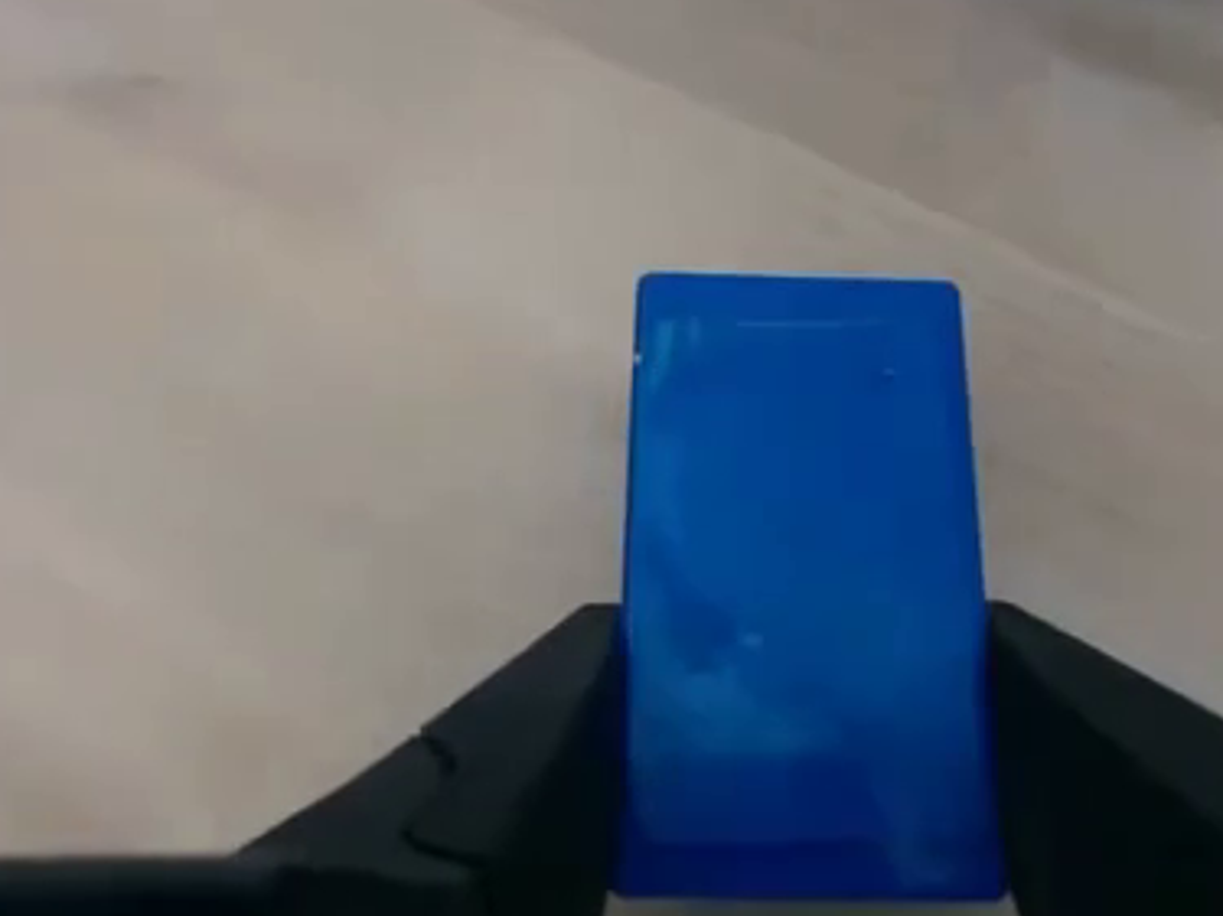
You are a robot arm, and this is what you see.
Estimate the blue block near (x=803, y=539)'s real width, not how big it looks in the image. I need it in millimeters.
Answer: Approximately 33 mm
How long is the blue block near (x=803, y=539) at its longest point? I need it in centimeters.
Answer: Approximately 6.0 cm
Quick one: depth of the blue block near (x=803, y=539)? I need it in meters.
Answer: Approximately 0.098 m
